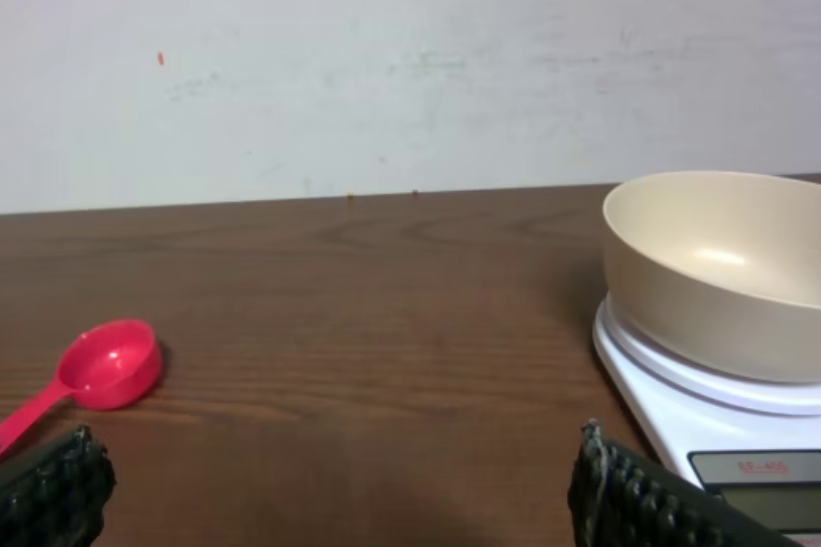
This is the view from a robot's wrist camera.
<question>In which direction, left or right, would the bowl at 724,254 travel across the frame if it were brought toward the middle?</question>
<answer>Left</answer>
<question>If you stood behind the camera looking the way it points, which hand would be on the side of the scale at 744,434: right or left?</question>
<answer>Right</answer>
